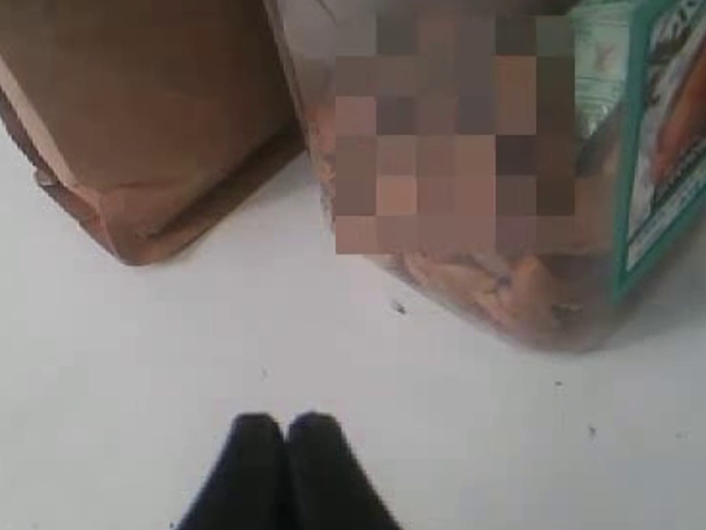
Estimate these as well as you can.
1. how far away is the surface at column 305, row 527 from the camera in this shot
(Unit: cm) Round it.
~9 centimetres
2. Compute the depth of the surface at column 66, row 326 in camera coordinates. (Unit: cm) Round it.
~28 centimetres
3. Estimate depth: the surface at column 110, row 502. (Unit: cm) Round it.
~24 centimetres
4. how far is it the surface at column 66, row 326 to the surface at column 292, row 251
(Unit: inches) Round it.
~3 inches
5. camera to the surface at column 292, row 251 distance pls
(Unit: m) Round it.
~0.28 metres
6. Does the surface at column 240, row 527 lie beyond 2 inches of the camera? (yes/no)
yes
